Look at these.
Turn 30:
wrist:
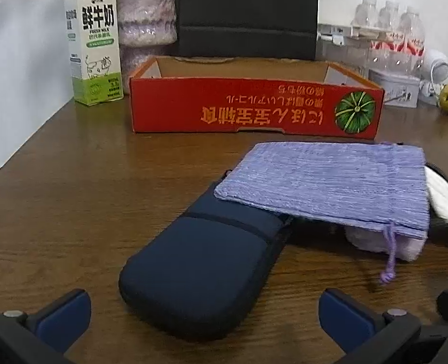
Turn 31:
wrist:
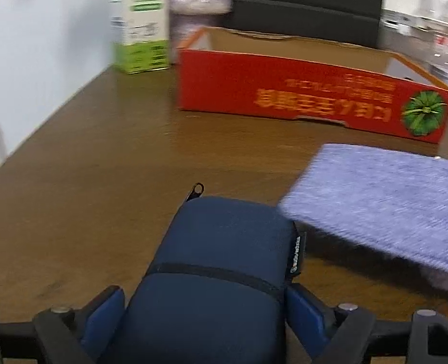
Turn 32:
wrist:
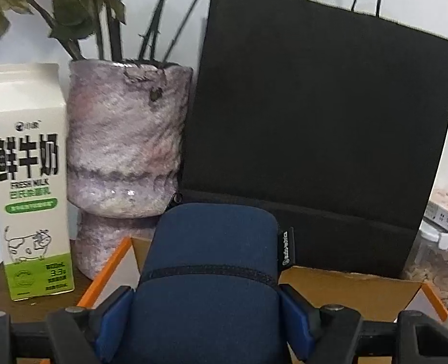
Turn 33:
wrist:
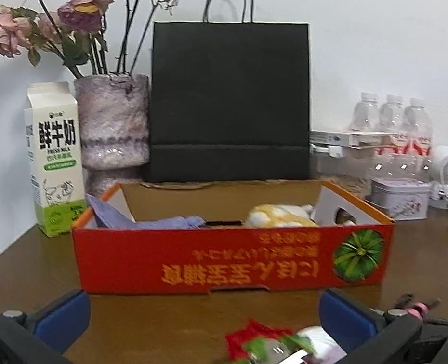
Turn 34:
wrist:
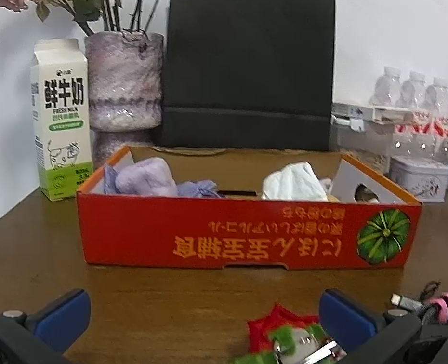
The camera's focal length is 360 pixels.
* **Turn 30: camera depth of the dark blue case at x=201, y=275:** 17.6 centimeters
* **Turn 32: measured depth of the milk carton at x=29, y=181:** 28.7 centimeters
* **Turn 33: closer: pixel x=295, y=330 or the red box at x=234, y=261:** pixel x=295, y=330
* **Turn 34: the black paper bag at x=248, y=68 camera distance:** 50.7 centimeters
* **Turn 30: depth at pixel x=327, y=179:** 24.2 centimeters
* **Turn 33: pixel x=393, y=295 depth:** 32.9 centimeters
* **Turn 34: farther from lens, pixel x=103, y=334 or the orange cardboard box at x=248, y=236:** the orange cardboard box at x=248, y=236
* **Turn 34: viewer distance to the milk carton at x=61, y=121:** 45.4 centimeters
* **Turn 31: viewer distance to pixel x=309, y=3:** 53.1 centimeters
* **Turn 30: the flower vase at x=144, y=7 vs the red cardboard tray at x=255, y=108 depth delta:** 13.0 centimeters
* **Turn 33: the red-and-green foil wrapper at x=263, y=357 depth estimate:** 19.4 centimeters
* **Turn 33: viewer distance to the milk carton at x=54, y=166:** 48.4 centimeters
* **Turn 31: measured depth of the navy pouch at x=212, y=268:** 13.7 centimeters
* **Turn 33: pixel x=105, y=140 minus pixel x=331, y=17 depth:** -12.2 centimeters
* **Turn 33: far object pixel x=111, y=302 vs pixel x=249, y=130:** pixel x=249, y=130
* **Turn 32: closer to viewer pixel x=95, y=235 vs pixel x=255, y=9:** pixel x=255, y=9
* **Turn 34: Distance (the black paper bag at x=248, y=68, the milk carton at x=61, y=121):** 27.5 centimeters
